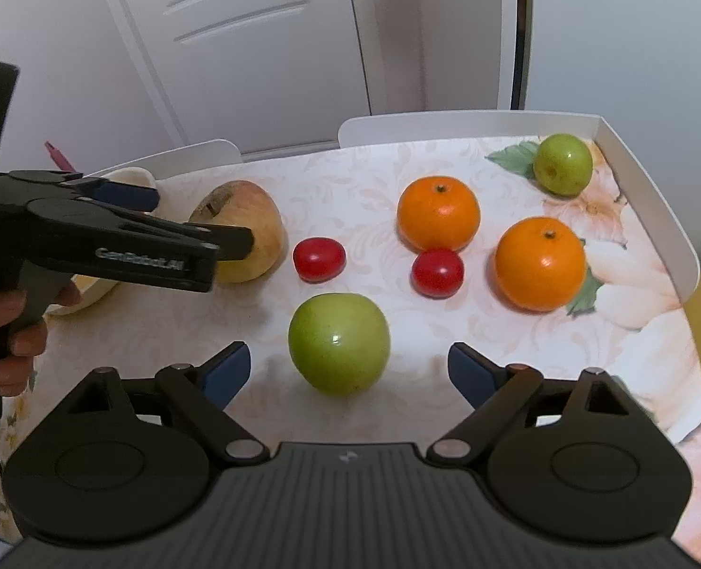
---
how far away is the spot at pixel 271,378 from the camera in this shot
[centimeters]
about 21.2 cm
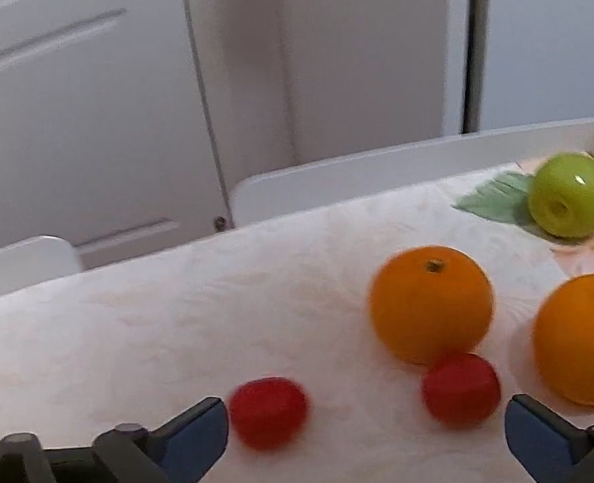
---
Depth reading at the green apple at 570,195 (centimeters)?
about 25.8 cm
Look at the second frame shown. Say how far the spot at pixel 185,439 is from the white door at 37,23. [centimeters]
about 112.3 cm
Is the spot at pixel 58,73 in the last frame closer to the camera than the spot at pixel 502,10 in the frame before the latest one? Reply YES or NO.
NO
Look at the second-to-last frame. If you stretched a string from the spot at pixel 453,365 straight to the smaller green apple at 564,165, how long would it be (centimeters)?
about 20.6 cm
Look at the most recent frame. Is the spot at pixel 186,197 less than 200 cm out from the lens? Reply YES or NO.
YES
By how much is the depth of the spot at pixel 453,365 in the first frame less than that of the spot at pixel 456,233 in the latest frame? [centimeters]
16.7 cm
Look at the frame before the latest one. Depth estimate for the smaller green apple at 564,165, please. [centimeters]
about 23.1 cm
